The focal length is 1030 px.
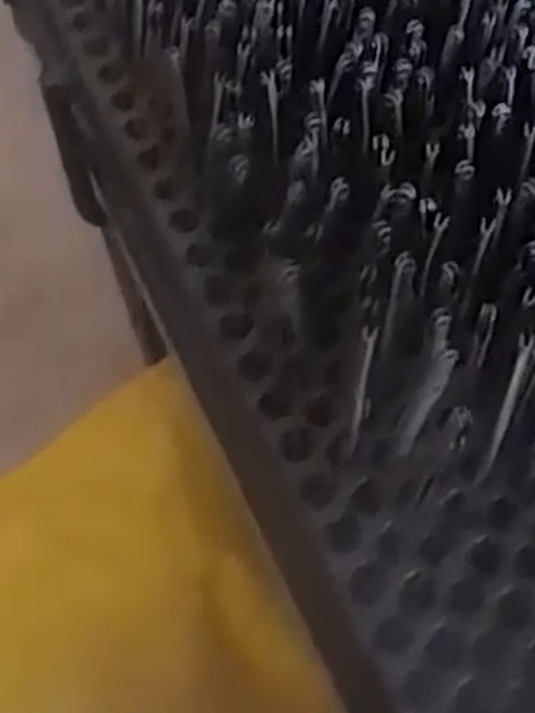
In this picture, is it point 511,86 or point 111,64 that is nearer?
point 511,86

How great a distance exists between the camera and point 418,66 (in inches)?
9.90

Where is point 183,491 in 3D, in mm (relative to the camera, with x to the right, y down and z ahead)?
(-28, 46, 369)

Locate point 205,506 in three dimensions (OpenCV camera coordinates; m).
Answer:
(-0.021, 0.050, 0.364)

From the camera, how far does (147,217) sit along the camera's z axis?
0.931 ft

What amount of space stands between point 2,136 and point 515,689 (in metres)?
0.93

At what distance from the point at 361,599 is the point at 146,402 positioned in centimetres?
18.9

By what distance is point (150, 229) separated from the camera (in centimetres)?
28.3

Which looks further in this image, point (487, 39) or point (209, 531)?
point (209, 531)

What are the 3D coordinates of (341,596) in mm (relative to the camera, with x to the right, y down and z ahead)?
(16, 51, 230)

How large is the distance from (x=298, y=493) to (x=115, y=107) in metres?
0.13

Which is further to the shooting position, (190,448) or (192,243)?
(190,448)

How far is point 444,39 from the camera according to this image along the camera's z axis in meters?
0.26

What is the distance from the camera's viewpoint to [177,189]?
11.05 inches

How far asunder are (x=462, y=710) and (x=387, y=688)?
0.02 meters

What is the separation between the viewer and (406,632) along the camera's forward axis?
22.6 centimetres

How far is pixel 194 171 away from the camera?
0.28 m

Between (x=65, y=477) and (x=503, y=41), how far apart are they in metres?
0.22

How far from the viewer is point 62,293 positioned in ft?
3.21

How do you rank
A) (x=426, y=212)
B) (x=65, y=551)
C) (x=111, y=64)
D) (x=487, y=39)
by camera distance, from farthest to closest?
(x=65, y=551), (x=111, y=64), (x=487, y=39), (x=426, y=212)

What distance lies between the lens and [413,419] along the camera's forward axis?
0.757 feet

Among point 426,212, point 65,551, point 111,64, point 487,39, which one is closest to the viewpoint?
point 426,212

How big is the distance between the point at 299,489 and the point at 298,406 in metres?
0.02
